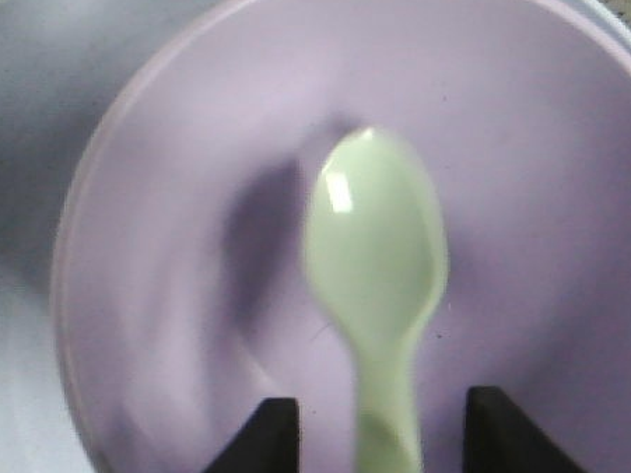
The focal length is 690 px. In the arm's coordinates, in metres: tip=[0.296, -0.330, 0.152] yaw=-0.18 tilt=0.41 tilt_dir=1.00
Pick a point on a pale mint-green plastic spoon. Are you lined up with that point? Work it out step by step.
Pale mint-green plastic spoon: pixel (374, 227)
Where the gripper would land: (359, 408)
Gap right in the picture: about 0.008 m
Gap up in the picture: about 0.038 m
Picture right, in the arm's axes = (cos(yaw), sin(yaw)) = (cos(-0.18), sin(-0.18)) = (0.984, -0.179)
Picture up, in the arm's axes = (-sin(yaw), cos(yaw)) = (0.179, 0.984)
Move = gap right * picture right + gap up * picture up = 0.008 * (0.984, -0.179) + 0.038 * (0.179, 0.984) = (0.015, 0.036) m
New position = tip + move = (0.296, -0.330) + (0.015, 0.036) = (0.311, -0.294) m
Length of the move = sqrt(0.015^2 + 0.036^2) = 0.039 m
Lined up (within 0.02 m)? 0.039 >= 0.02, so no
